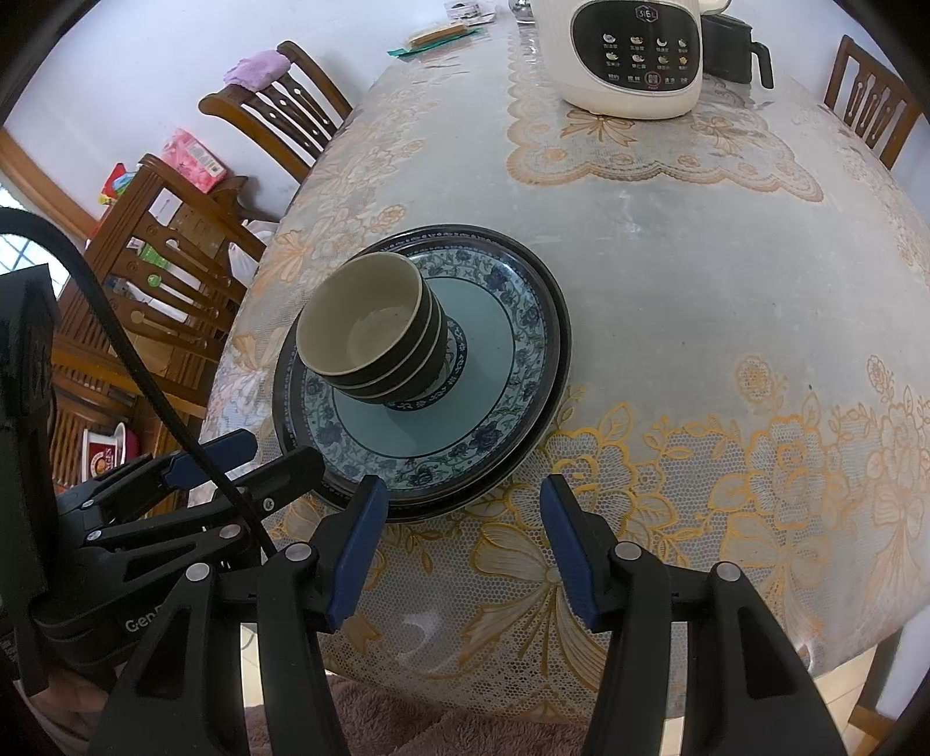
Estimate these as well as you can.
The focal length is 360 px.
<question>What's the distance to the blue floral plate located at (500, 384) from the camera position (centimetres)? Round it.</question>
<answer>The depth is 16 centimetres.</answer>
